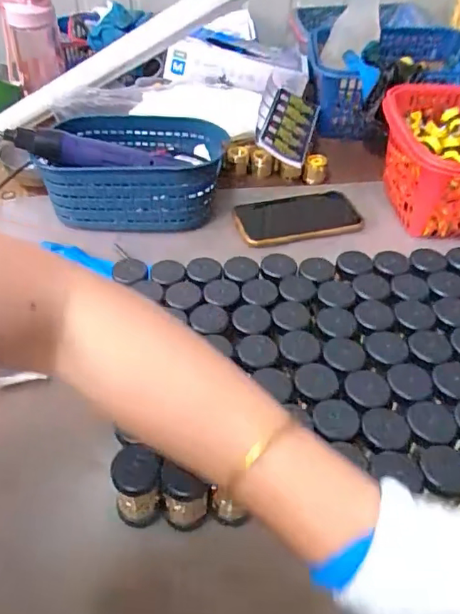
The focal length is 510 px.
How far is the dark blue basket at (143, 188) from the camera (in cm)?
65.5
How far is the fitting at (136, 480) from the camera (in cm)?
37.2
